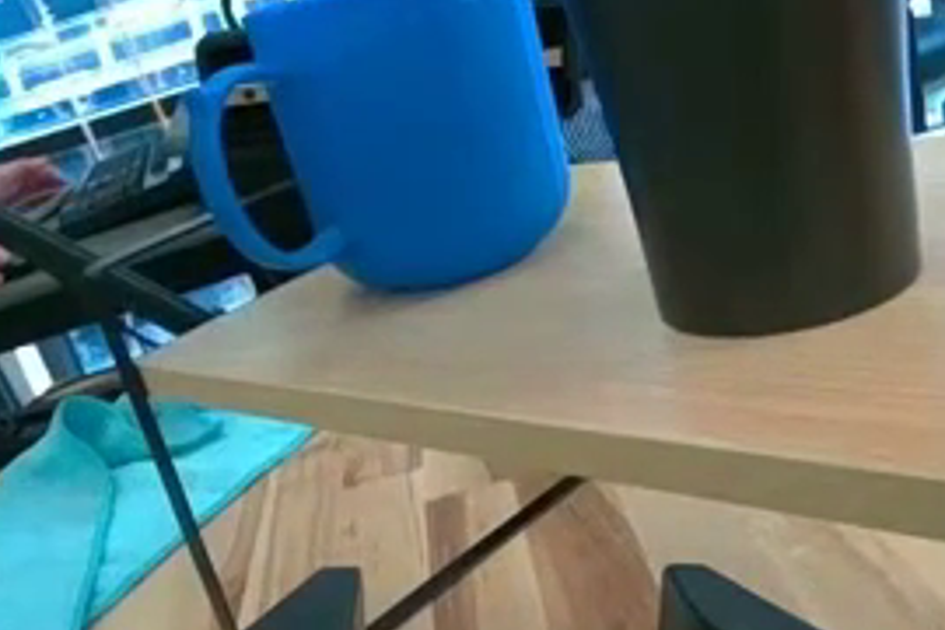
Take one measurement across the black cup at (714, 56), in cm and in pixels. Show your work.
Physical size ~ 6.3 cm
Endpoints: (589, 63), (904, 47)
Apparent size = sqrt((904 - 589)**2 + (63 - 47)**2) = 315 px
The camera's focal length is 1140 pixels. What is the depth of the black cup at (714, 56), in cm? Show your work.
Distance = focal length * physical size / apparent size = 1140 * 6.3 / 315 = 22.8 cm
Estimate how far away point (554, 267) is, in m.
0.338
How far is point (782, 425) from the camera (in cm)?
20.7
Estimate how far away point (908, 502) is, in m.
0.181
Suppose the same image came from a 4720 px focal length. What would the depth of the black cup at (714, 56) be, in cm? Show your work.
Distance = focal length * physical size / apparent size = 4720 * 6.3 / 315 = 94.4 cm
